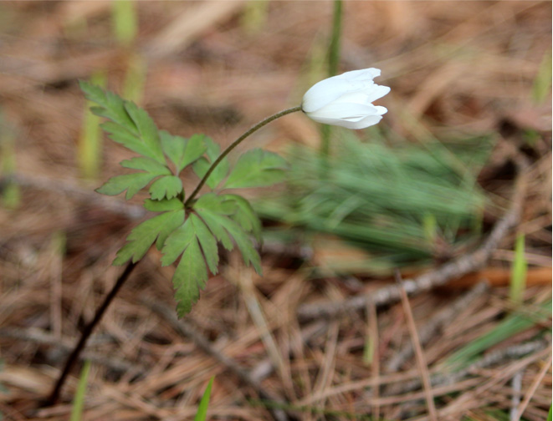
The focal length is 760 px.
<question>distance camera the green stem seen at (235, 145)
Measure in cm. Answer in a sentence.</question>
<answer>The range from the camera to the green stem seen at (235, 145) is 16.5 centimeters.</answer>
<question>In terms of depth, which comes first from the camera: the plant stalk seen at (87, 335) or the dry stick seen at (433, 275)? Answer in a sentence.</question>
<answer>Comparing the plant stalk seen at (87, 335) with the dry stick seen at (433, 275), the nearer to the camera is the plant stalk.</answer>
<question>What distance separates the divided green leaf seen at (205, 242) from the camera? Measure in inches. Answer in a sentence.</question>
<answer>The divided green leaf seen at (205, 242) is at a depth of 6.7 inches.</answer>
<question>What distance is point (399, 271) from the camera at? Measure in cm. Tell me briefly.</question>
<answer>The range from the camera to point (399, 271) is 24.4 centimeters.</answer>
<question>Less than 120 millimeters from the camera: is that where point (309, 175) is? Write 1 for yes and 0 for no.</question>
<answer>0</answer>
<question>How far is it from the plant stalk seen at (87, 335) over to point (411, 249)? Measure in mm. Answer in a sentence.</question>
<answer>The actual distance between the plant stalk seen at (87, 335) and point (411, 249) is close to 108 millimeters.</answer>
